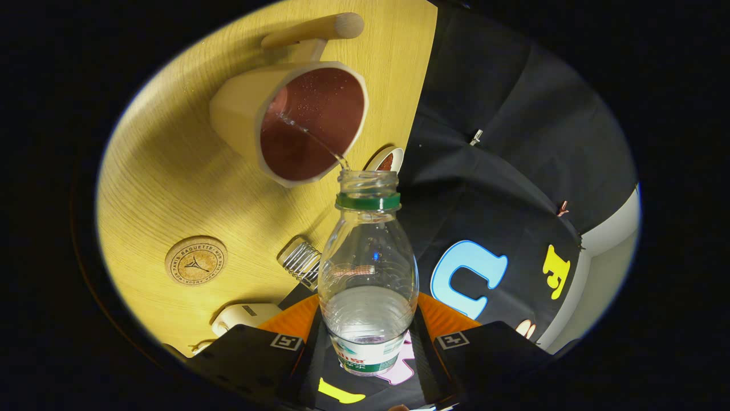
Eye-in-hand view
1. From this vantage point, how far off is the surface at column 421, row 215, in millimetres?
681 mm
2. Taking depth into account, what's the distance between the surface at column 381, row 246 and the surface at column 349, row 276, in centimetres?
2.4 cm
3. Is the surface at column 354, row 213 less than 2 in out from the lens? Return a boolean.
false
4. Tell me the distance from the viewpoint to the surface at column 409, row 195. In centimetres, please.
72.8 cm
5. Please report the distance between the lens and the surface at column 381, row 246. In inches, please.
3.6 in
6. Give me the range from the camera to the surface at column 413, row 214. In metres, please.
0.683 m
